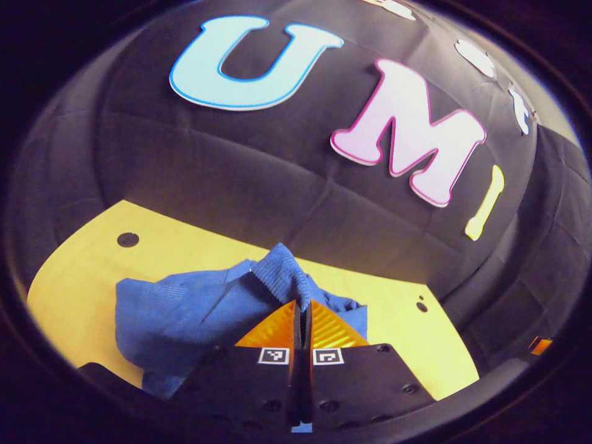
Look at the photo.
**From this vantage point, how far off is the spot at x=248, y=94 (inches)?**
It's about 11.3 inches away.

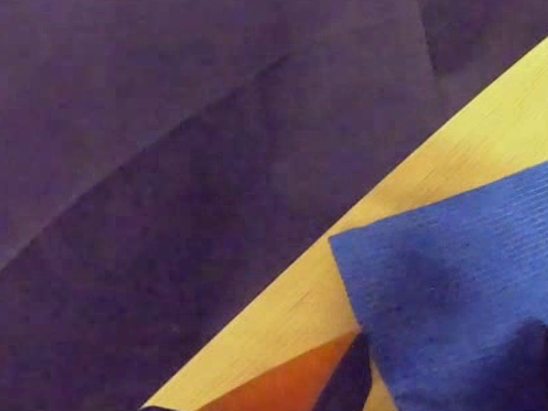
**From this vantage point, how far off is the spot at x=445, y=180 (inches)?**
It's about 7.6 inches away.

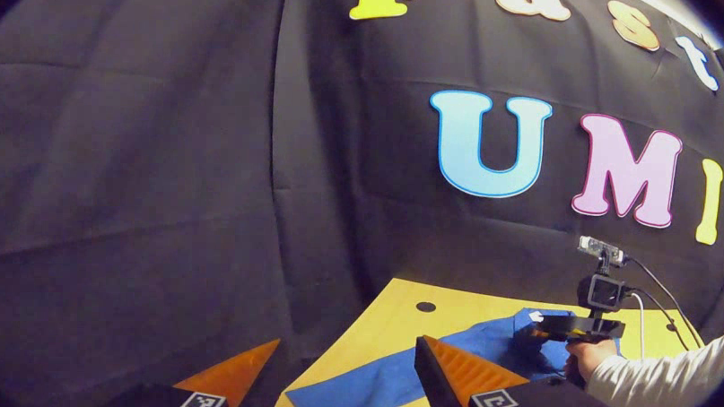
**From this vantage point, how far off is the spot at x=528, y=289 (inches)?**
It's about 29.2 inches away.

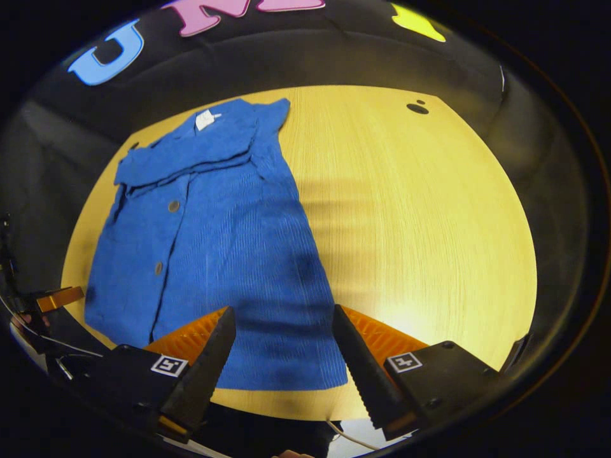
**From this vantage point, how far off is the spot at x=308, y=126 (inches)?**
It's about 13.6 inches away.

